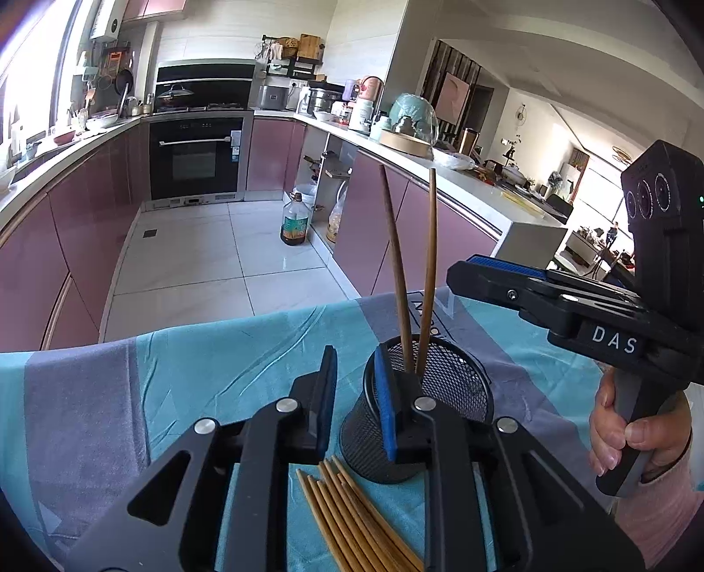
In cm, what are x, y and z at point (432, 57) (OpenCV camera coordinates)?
(94.0, -272.7, 232.5)

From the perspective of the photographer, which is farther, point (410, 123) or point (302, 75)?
point (302, 75)

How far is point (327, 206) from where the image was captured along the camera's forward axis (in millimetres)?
1671

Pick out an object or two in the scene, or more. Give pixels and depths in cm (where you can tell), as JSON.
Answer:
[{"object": "blue-grey cloth", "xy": [220, 352], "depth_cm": 22.8}, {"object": "black mesh cup", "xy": [445, 396]}]

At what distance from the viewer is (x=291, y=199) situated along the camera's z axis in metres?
1.596

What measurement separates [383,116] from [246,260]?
112.5 cm

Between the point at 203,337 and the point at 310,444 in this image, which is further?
the point at 203,337

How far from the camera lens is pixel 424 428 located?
0.227ft

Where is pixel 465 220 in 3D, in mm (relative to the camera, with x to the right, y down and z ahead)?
(310, -175, 702)

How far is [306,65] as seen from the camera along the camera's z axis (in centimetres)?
187.3

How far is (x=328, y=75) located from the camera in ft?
6.004

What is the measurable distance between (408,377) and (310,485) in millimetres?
148

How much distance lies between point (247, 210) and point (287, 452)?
84.81 inches

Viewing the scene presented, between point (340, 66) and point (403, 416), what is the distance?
7.823 ft

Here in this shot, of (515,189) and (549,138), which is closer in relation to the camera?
(515,189)

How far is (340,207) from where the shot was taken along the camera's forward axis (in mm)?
1511

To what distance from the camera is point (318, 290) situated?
56.50 inches

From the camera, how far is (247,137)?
1703 millimetres
